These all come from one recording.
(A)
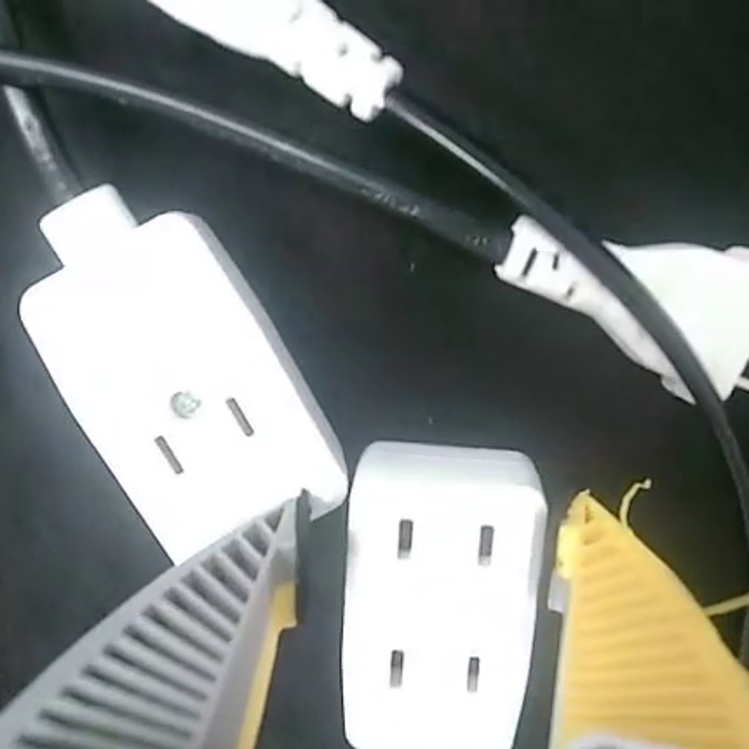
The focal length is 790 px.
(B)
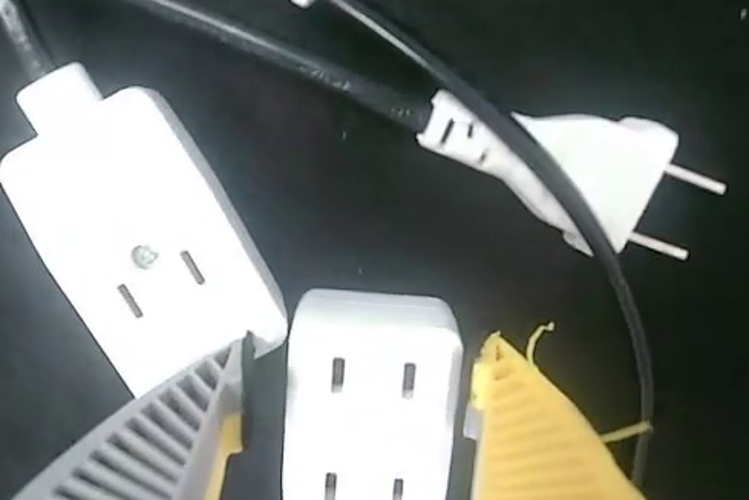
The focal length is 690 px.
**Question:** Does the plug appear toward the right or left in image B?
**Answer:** left

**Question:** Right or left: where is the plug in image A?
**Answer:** left

